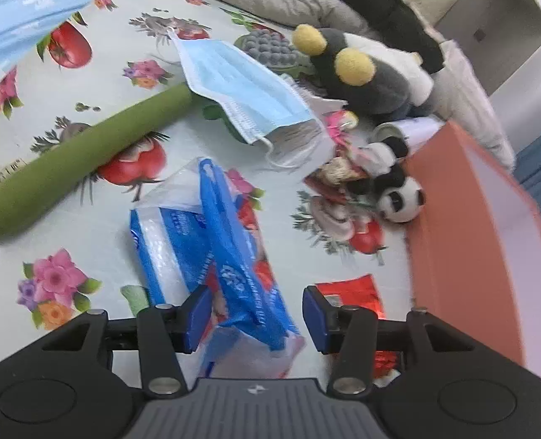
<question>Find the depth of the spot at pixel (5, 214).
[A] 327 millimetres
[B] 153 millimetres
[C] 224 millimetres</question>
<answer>B</answer>
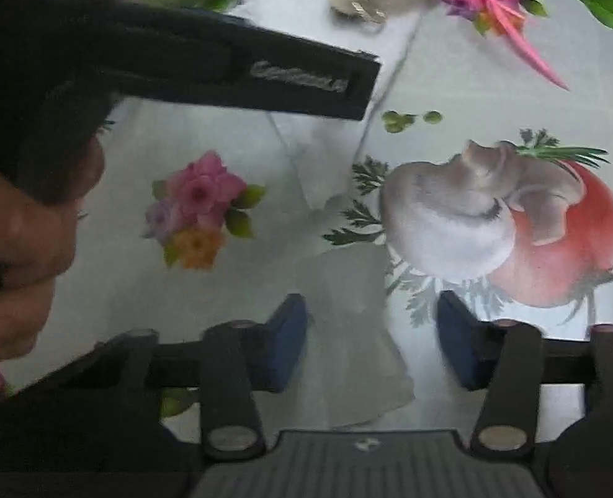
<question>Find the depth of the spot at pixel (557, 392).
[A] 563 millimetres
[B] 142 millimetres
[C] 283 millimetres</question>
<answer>B</answer>
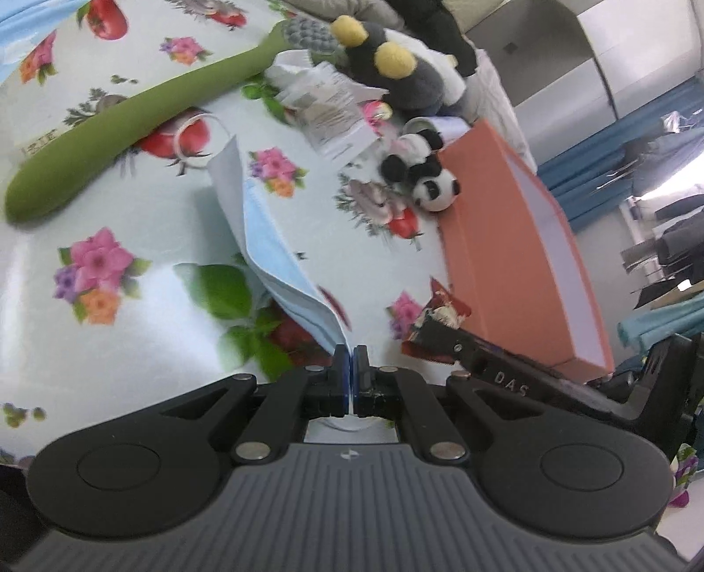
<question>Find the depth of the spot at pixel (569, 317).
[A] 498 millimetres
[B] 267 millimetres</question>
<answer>A</answer>
